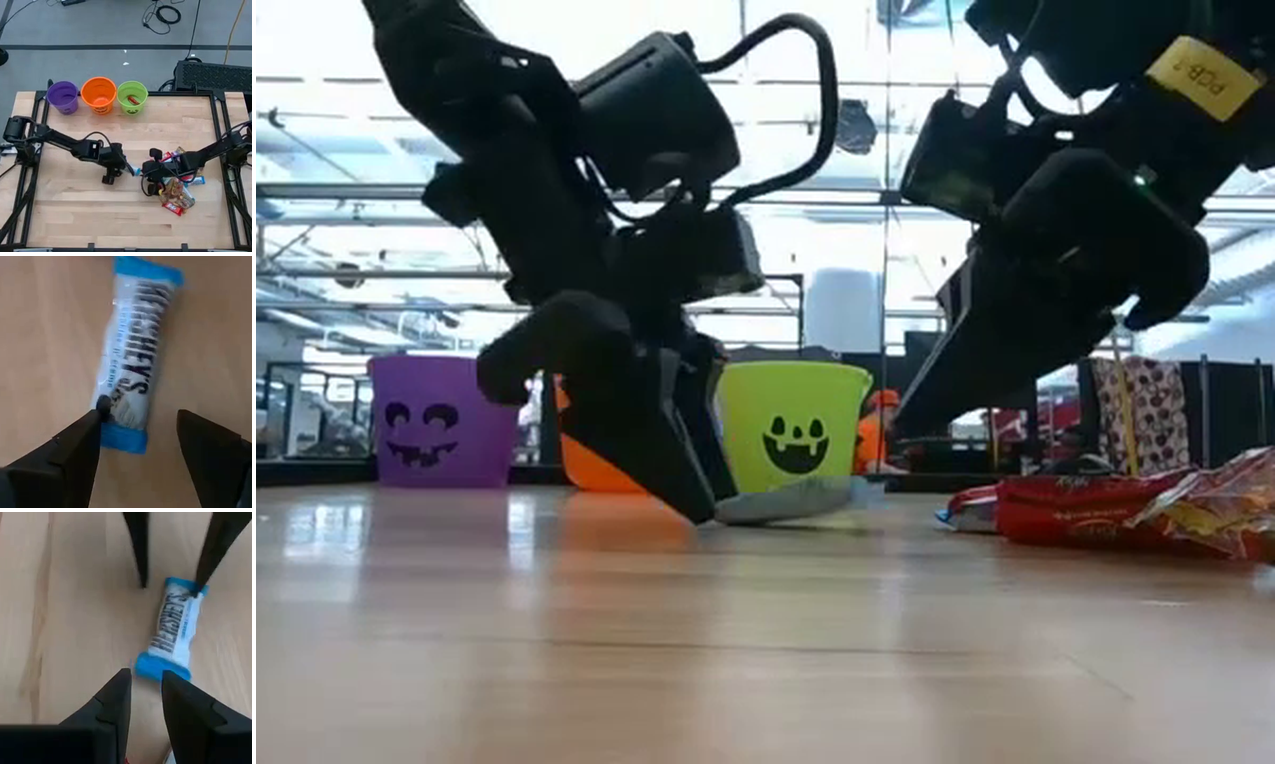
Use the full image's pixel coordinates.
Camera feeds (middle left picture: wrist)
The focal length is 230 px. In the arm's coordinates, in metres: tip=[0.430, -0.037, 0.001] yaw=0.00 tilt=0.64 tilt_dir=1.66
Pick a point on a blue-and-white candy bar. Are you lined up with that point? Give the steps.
Blue-and-white candy bar: pixel (135, 354)
Spot straight below the gripper: (140, 423)
Gap right in the image ≈ -0.002 m
Gap up in the image ≈ 0.030 m
Image right, in the arm's axes = (cos(yaw), sin(yaw)) = (cos(0.00), sin(0.00)) = (1.000, 0.000)
Image up, in the arm's axes = (-sin(yaw), cos(yaw)) = (0.000, 1.000)
Move = gap right * image right + gap up * image up = -0.002 * (1.000, 0.000) + 0.030 * (0.000, 1.000) = (-0.002, 0.030) m
Goal = tip + move = (0.430, -0.037) + (-0.002, 0.030) = (0.428, -0.007) m
Length of the move = sqrt((-0.002)^2 + 0.030^2) = 0.030 m
Lined up (within 0.02 m)? 0.030 >= 0.02, so no
